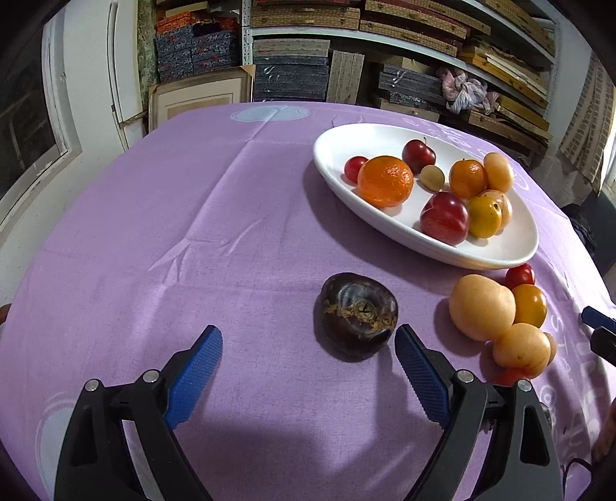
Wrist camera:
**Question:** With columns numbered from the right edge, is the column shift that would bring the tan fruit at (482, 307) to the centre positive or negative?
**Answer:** Positive.

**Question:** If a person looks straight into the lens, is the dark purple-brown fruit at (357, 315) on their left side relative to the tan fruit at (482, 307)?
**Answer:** No.

